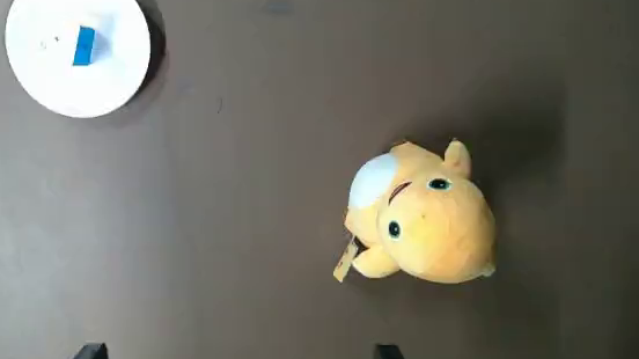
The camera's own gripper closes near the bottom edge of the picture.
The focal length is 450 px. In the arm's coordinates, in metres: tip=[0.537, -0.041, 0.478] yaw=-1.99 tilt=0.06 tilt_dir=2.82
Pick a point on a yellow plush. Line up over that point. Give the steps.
Yellow plush: pixel (419, 219)
Where the gripper would land: (263, 169)
Offset right in the picture ≈ 0.147 m
Offset up in the picture ≈ -0.019 m
Picture right, in the arm's axes = (cos(yaw), sin(yaw)) = (cos(-1.99), sin(-1.99)) = (-0.407, -0.913)
Picture up, in the arm's axes = (-sin(yaw), cos(yaw)) = (0.913, -0.407)
Move = offset right * picture right + offset up * picture up = 0.147 * (-0.407, -0.913) + (-0.019) * (0.913, -0.407) = (-0.077, -0.126) m
Target = tip + move = (0.537, -0.041) + (-0.077, -0.126) = (0.460, -0.167) m
Length of the move = sqrt((-0.077)^2 + (-0.126)^2) = 0.148 m
Already lined up (within 0.02 m)? 0.148 >= 0.02, so no
